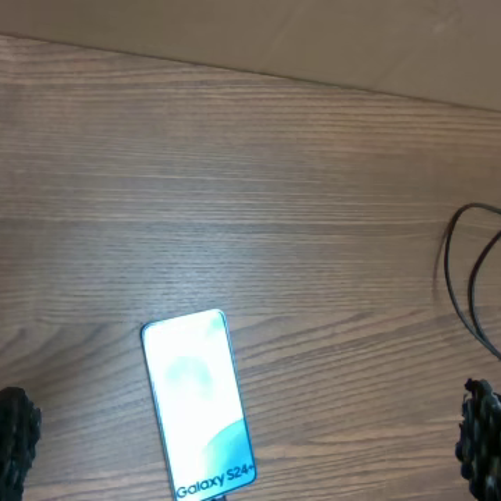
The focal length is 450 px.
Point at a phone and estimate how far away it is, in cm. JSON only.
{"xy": [206, 443], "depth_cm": 39.4}
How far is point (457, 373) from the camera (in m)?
0.514
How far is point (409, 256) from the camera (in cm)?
51.6
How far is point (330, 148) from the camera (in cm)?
50.0
